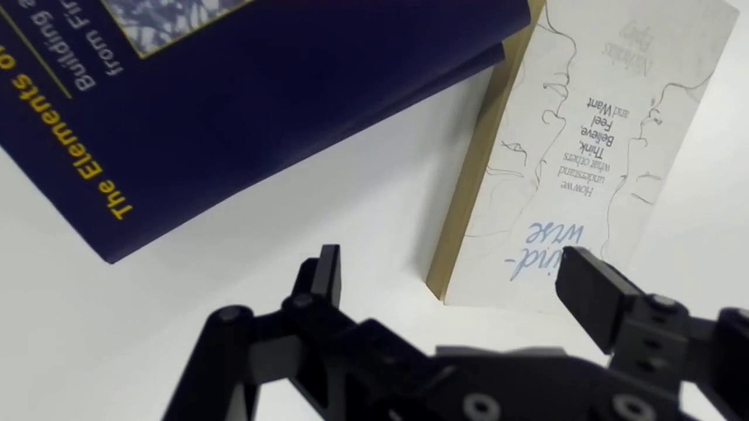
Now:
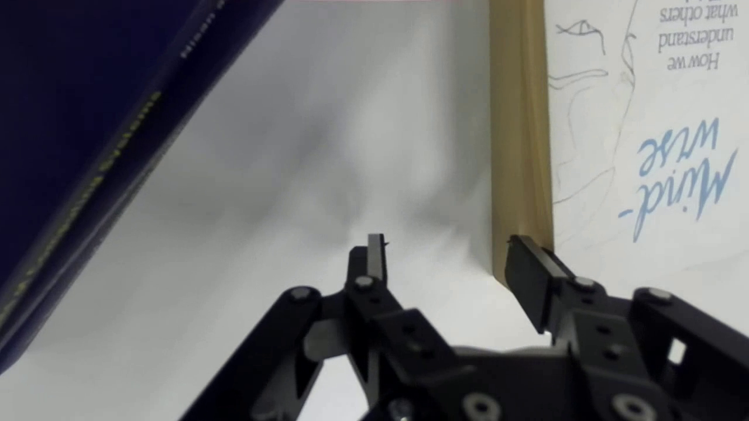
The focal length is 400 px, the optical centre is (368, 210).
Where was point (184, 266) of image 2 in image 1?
[281, 217]
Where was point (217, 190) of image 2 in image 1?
[326, 179]
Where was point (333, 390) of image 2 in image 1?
hidden
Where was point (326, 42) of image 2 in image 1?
[428, 120]
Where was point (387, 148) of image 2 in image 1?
[434, 195]
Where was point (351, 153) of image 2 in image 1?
[413, 189]
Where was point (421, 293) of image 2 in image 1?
[413, 294]
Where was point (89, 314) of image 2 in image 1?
[206, 224]
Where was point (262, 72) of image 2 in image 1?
[386, 121]
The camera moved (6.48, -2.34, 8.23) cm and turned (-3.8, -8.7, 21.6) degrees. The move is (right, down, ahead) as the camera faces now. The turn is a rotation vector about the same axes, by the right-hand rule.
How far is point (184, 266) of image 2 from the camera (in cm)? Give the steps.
Same point in image 1: (281, 217)
Lens distortion: small
With the camera's turn undone = (281, 217) rotated by (3.8, 8.7, -21.6) degrees = (345, 211)
Shift in x = 345 − 184 = 161 px
Pixels from centre = 345 − 368 = -23 px
Depth = (focal length × move right − pixels from centre × move ahead) ÷ shift = (400 × 6.48 − (-23) × 8.23) ÷ 161 = (2592 − (-189.29)) ÷ 161 = 2781.29 ÷ 161 = 17.3 cm
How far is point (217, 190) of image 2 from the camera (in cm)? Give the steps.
Same point in image 1: (326, 179)
Lens distortion: small
With the camera's turn undone = (326, 179) rotated by (3.8, 8.7, -21.6) degrees = (372, 159)
Shift in x = 372 − 217 = 155 px
Pixels from centre = 372 − 368 = 4 px
Depth = (focal length × move right − pixels from centre × move ahead) ÷ shift = (400 × 6.48 − 4 × 8.23) ÷ 155 = (2592 − 32.92) ÷ 155 = 2559.08 ÷ 155 = 16.5 cm
